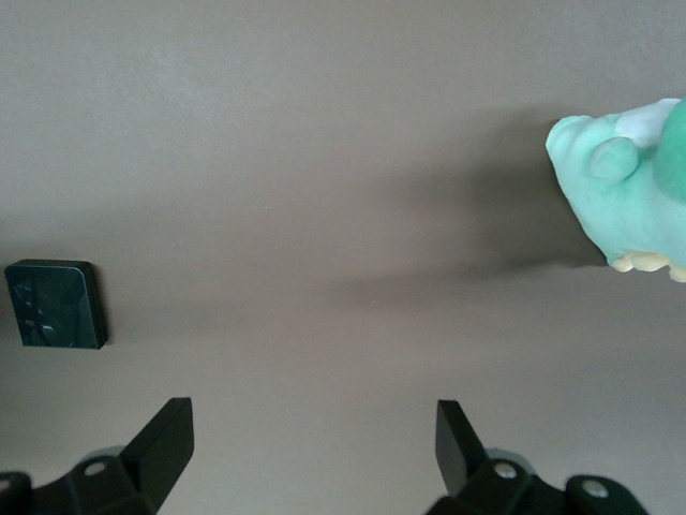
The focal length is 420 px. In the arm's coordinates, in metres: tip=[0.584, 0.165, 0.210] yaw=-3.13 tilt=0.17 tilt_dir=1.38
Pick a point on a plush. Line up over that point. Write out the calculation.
Plush: pixel (620, 163)
Going straight down, the gripper lands at: (339, 258)
Error right in the image ≈ 0.169 m
Error up in the image ≈ 0.088 m
Image right, in the arm's axes = (cos(yaw), sin(yaw)) = (cos(-3.13), sin(-3.13)) = (-1.000, -0.012)
Image up, in the arm's axes = (-sin(yaw), cos(yaw)) = (0.012, -1.000)
Move = error right × image right + error up × image up = 0.169 × (-1.000, -0.012) + 0.088 × (0.012, -1.000) = (-0.168, -0.090) m
New position = tip + move = (0.584, 0.165) + (-0.168, -0.090) = (0.416, 0.075) m
Length of the move = √((-0.168)² + (-0.090)²) = 0.191 m
Already lined up (within 0.02 m)? 0.191 ≥ 0.02, so no
